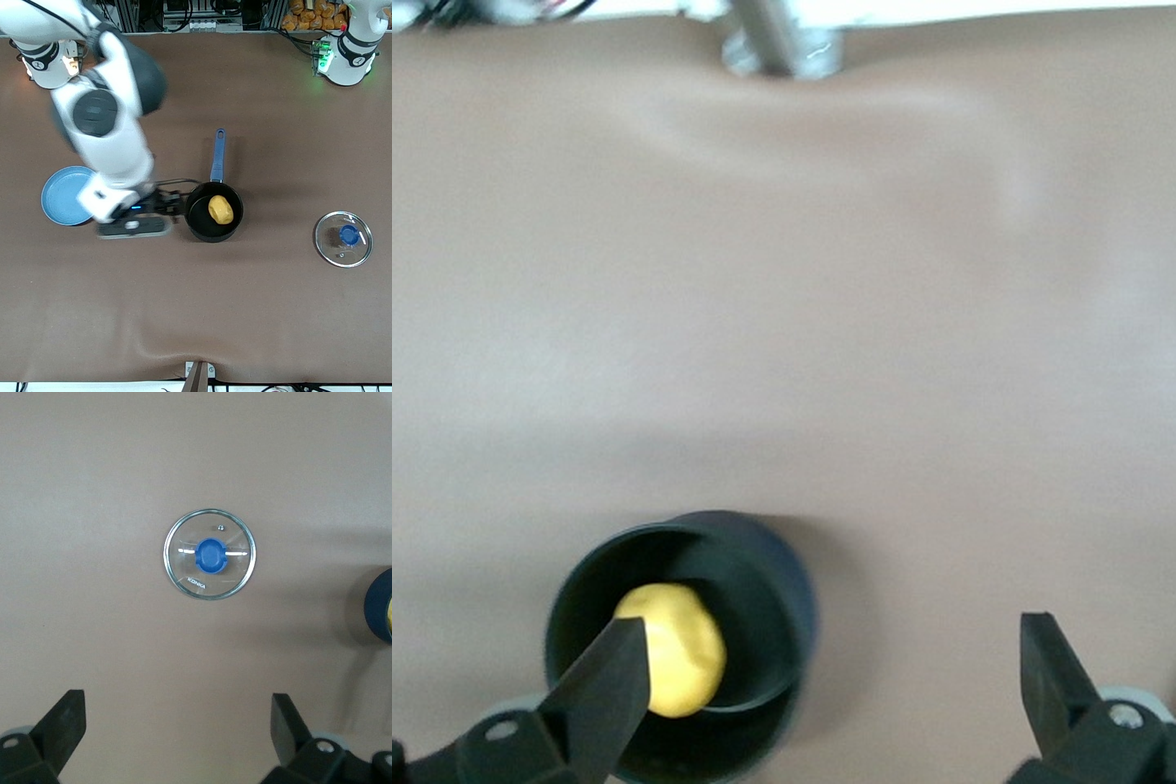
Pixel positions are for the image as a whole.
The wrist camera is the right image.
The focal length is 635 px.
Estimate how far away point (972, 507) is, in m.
0.468
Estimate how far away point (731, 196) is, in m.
0.489
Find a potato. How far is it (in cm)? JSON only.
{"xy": [676, 645], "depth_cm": 43.8}
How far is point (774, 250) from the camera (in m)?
0.485
